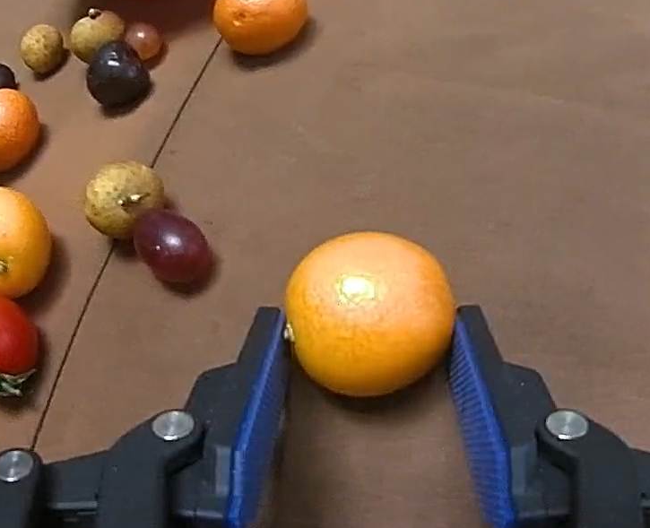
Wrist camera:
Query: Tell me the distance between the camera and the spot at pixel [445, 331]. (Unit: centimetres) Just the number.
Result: 11.0
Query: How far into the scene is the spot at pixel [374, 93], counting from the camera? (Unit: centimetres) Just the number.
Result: 18.1
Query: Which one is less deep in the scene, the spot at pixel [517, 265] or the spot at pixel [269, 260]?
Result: spot at pixel [517, 265]
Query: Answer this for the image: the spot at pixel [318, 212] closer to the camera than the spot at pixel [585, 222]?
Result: Nope.
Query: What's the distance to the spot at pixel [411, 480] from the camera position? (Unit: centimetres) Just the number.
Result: 11.7
